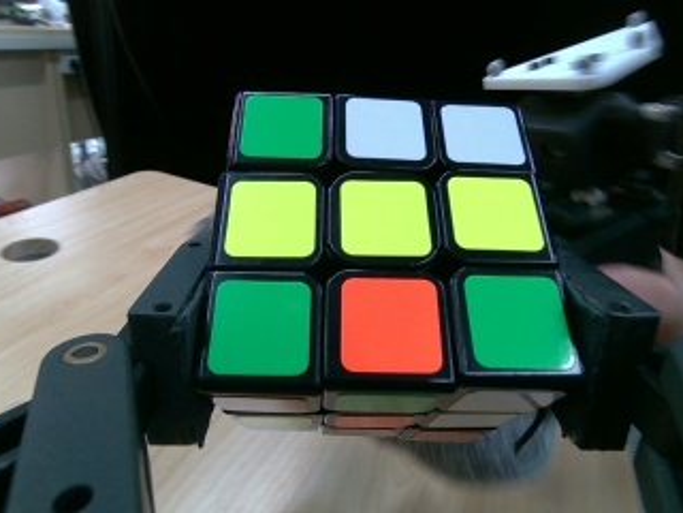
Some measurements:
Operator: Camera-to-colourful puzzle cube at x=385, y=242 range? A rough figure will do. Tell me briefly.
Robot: 9 cm, roughly.
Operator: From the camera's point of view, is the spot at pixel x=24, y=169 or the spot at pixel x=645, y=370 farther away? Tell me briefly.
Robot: That's the spot at pixel x=24, y=169.
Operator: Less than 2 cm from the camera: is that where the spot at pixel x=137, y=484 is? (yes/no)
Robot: No
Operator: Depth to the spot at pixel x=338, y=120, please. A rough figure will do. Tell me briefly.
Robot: It's about 10 cm away.
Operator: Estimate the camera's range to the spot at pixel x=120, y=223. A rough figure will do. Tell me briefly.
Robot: The depth is 50 cm.
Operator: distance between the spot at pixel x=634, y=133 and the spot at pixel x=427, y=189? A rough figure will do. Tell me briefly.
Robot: Just about 13 cm.
